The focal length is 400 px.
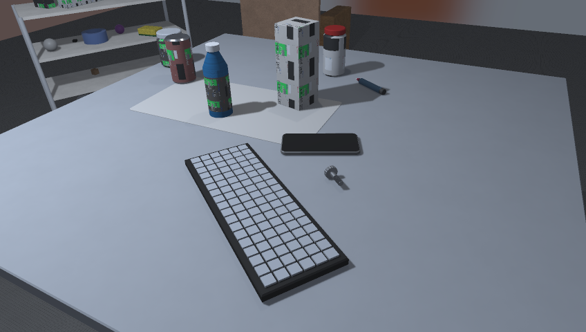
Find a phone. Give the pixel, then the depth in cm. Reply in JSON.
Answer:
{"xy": [320, 144], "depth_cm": 80.5}

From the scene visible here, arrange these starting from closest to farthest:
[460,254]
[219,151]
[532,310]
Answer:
1. [532,310]
2. [460,254]
3. [219,151]

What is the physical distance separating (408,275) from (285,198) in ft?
0.732

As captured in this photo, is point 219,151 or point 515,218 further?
point 219,151

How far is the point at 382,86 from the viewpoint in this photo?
106.9 cm

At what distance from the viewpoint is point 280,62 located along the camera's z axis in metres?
0.922

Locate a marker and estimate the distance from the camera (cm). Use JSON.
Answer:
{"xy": [372, 86], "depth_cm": 103.8}

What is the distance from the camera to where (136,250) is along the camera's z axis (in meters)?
0.584

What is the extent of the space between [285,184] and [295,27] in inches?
14.03

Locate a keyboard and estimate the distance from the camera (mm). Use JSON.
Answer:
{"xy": [263, 221], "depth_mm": 608}

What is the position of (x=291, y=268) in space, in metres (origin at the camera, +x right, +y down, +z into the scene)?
(-0.001, 0.134, 0.527)

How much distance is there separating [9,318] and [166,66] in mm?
1144

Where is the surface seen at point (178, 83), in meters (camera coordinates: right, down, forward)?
(-0.316, -0.228, 1.106)

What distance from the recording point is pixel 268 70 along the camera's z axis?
118.1cm

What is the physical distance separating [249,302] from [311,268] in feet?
0.298

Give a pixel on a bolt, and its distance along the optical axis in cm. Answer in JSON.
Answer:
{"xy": [333, 175], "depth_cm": 70.3}

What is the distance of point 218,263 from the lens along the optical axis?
0.560 metres

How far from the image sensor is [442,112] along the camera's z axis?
93.2cm

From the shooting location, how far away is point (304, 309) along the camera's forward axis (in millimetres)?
494

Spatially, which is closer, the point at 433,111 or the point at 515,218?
the point at 515,218

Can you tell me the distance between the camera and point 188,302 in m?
0.506
